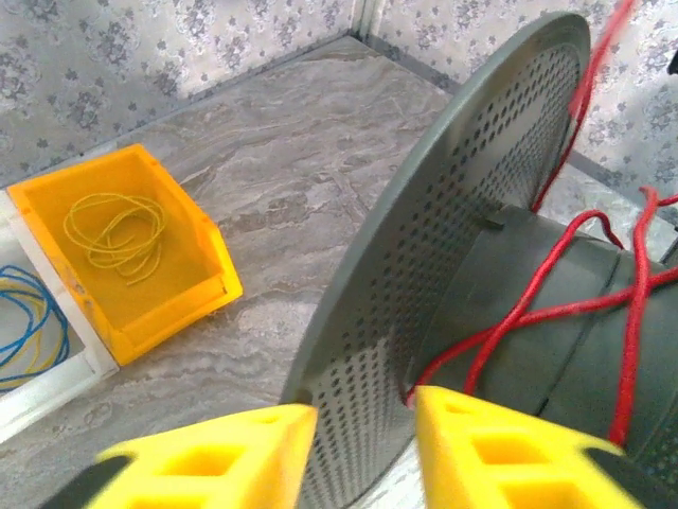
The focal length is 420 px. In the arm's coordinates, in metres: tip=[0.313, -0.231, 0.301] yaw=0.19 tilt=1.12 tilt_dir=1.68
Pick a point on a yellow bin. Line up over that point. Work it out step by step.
Yellow bin: pixel (203, 262)
Spot straight below the gripper: (341, 429)
Offset right in the image ≈ -0.104 m
Offset up in the image ≈ 0.222 m
Image right, in the arm's axes = (cos(yaw), sin(yaw)) = (cos(0.19), sin(0.19)) = (0.982, 0.189)
Image up, in the arm's axes = (-sin(yaw), cos(yaw)) = (-0.189, 0.982)
Move = offset right × image right + offset up × image up = -0.104 × (0.982, 0.189) + 0.222 × (-0.189, 0.982) = (-0.144, 0.198) m
Goal = tip + move = (0.313, -0.231) + (-0.144, 0.198) = (0.169, -0.033) m
Distance to move = √((-0.144)² + 0.198²) = 0.245 m
Lined up to begin with (within 0.02 m)? 0.245 ≥ 0.02, so no
